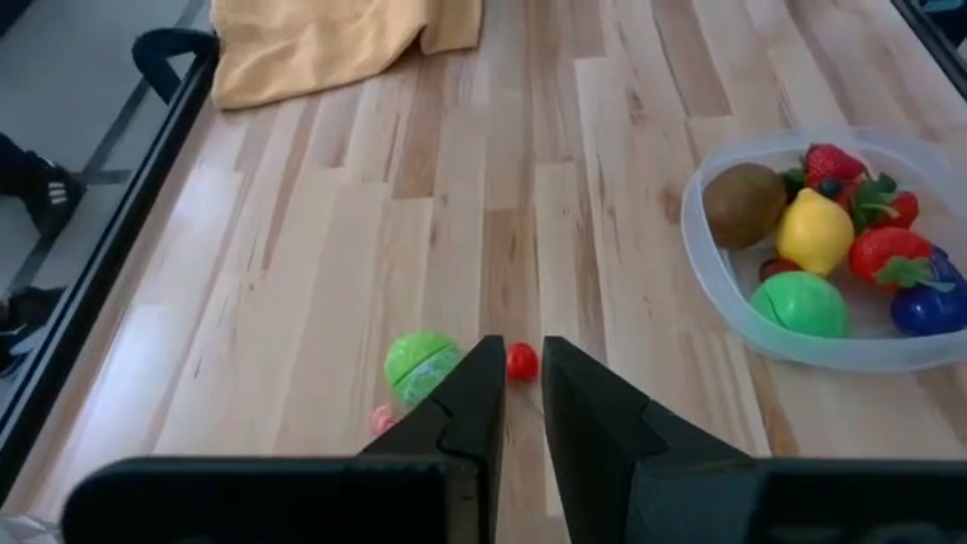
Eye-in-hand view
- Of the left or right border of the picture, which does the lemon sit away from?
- left
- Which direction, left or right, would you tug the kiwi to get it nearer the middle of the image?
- left
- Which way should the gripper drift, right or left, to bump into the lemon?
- right
